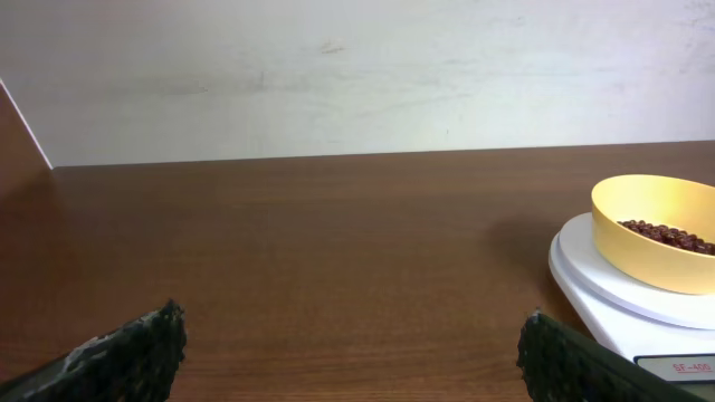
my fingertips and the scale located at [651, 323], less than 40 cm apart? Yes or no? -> Yes
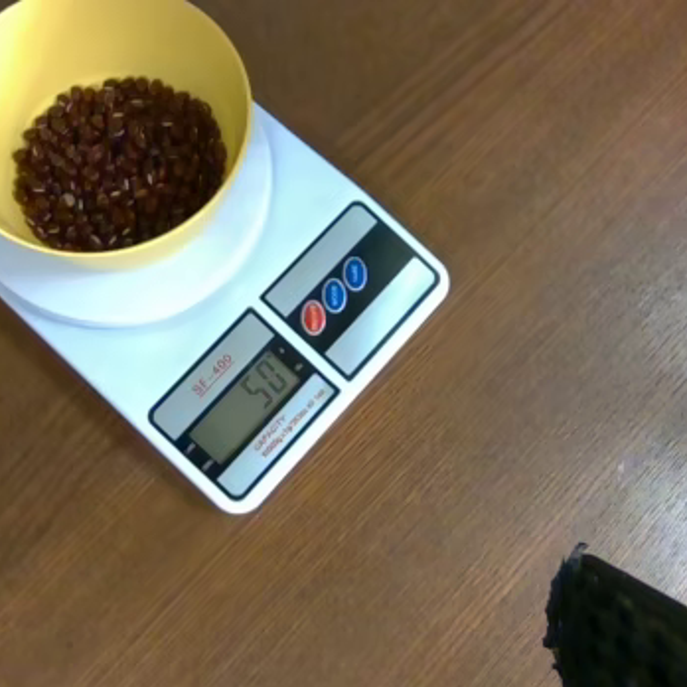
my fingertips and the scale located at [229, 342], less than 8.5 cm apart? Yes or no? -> No
